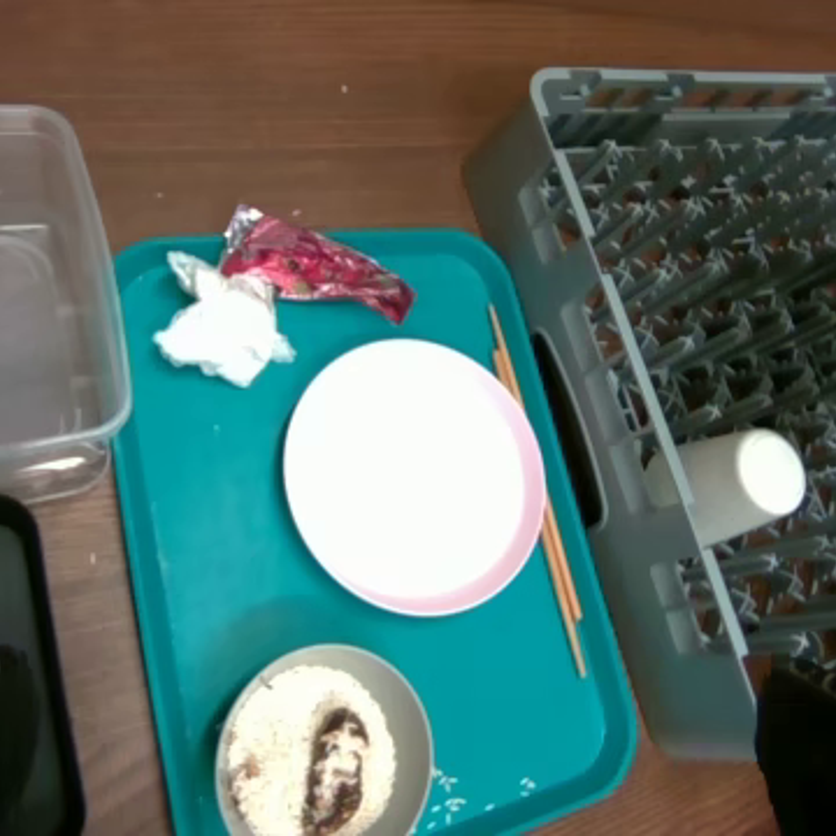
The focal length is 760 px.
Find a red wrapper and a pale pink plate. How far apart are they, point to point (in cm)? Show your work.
Red wrapper: at (314, 268), depth: about 51.3 cm
Pale pink plate: at (412, 444), depth: about 52.4 cm
Offset across the image: about 13.7 cm
Depth offset = 52.4 - 51.3 = 1.1 cm
Distance = sqrt(offset across the image^2 + depth offset^2) = sqrt(13.7^2 + 1.1^2) = 13.7 cm
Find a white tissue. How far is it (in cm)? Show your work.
Position in the image: (221, 337)
Edge pixels: (208, 375), (242, 274)
Span in the image = sqrt((242 - 208)^2 + (375 - 274)^2) = 107 px
Real span: about 6.8 cm
Depth = focal length * real span / span in the image = 760 * 6.8 / 107 = 48.3 cm
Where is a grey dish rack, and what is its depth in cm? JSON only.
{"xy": [669, 186], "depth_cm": 65.9}
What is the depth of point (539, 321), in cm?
56.5
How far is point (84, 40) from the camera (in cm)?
53.3
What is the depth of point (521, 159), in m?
0.554
